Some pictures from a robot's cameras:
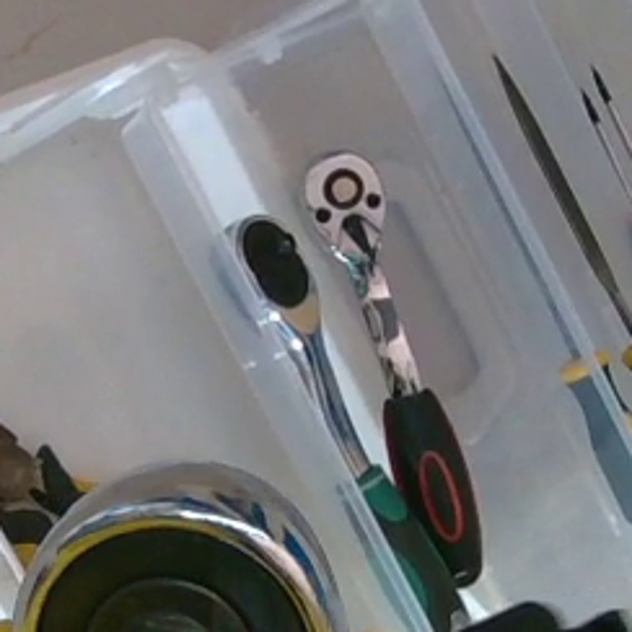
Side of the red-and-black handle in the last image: right.
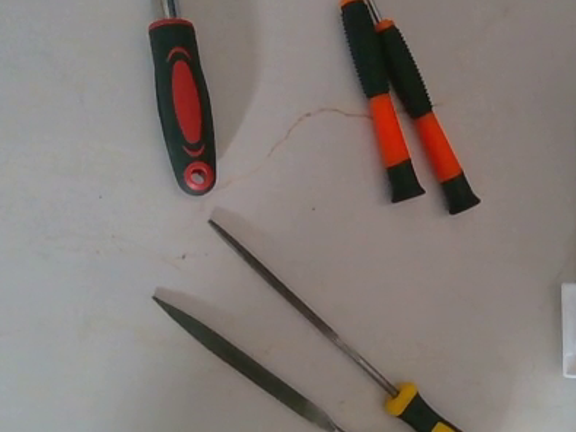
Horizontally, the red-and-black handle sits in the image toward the left.
